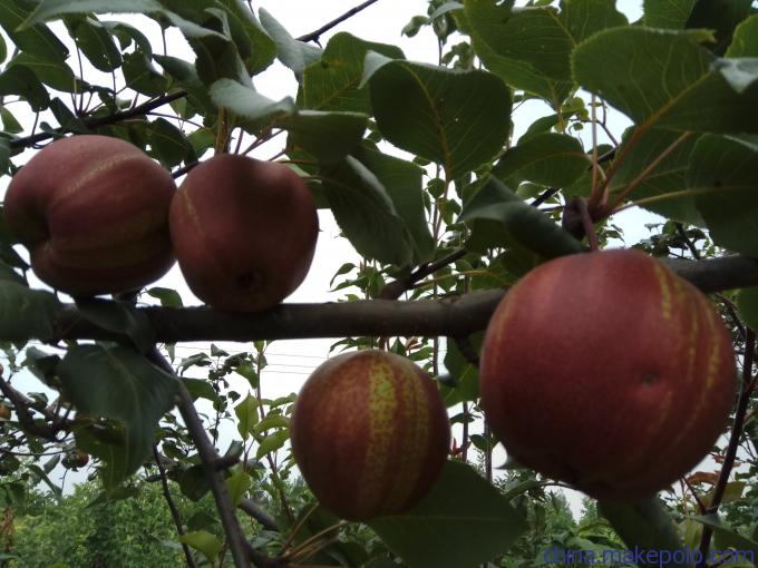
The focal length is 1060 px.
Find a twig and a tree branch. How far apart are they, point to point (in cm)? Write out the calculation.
Twig: at (731, 442), depth ≈ 57.4 cm
Tree branch: at (101, 119), depth ≈ 55.0 cm
Offset in the image plane ≈ 37.6 cm
Depth offset = 57.4 - 55.0 = 2.4 cm
Distance = √(offset in the image plane² + depth offset²) = √(37.6² + 2.4²) = 37.7 cm
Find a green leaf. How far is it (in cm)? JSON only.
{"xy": [439, 111], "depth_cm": 42.9}
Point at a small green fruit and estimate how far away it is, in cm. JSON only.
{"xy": [369, 434], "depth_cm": 40.6}
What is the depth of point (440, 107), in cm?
42.6
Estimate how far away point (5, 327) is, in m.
0.396
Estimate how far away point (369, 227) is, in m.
0.464
